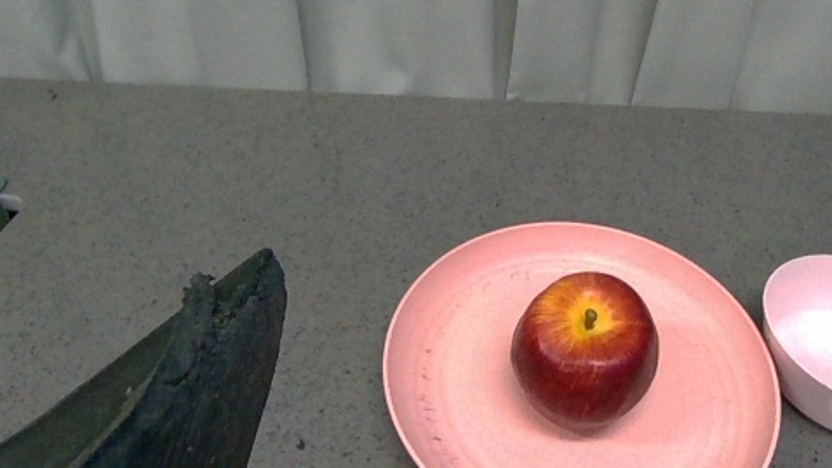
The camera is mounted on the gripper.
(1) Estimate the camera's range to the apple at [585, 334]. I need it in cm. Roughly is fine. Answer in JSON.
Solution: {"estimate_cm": 36}
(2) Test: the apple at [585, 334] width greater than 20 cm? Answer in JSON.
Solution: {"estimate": false}
